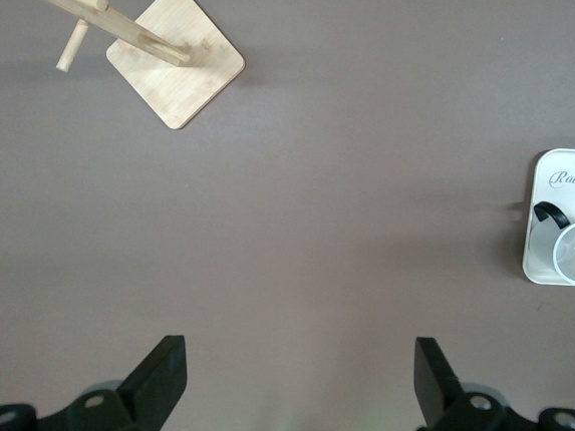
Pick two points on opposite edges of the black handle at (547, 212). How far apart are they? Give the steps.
True size ≈ 5.4 cm
Opposite edges: (534, 207), (568, 220)
Size in pixels = √((568 - 534)² + (220 - 207)²) = 36 px
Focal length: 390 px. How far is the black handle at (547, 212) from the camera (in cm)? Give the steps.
Depth = focal length · true size / size in pixels = 390 · 5.4 / 36 = 58.5 cm
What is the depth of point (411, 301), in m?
0.66
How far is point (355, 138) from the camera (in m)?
0.62
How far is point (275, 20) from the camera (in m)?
0.60
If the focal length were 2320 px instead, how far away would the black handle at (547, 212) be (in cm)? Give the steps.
Depth = focal length · true size / size in pixels = 2320 · 5.4 / 36 = 348.0 cm
